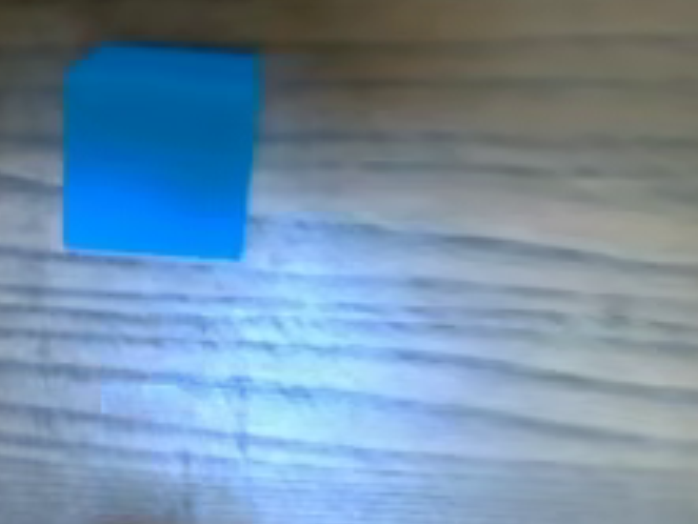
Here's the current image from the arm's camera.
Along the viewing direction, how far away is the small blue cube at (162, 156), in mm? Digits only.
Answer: 144
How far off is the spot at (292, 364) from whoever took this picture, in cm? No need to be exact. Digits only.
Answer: 18
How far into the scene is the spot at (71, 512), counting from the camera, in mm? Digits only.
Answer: 187
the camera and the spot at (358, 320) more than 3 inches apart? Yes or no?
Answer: yes
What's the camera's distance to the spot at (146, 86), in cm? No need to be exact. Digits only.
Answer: 14
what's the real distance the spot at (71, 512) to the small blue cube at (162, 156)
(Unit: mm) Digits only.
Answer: 79
